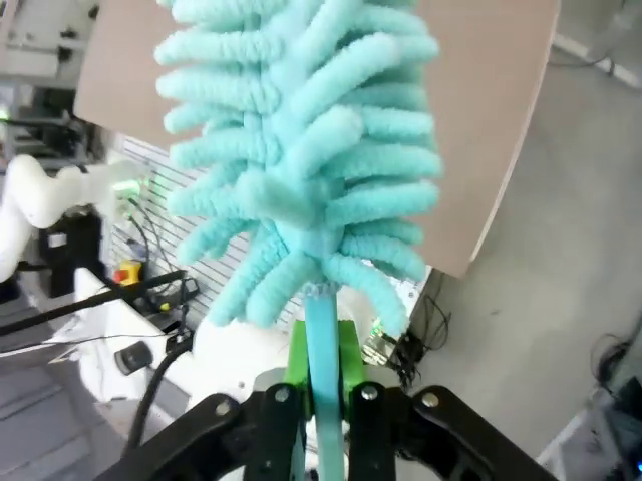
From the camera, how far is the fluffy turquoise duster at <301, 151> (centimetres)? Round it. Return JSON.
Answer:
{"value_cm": 8}
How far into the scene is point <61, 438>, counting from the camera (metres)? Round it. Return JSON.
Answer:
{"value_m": 2.13}
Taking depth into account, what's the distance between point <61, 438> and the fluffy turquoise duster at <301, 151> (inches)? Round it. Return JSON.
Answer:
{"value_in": 132}
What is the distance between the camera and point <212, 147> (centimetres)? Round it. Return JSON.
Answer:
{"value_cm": 10}
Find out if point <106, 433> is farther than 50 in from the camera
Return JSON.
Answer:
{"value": true}
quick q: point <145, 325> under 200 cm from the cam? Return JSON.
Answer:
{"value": true}
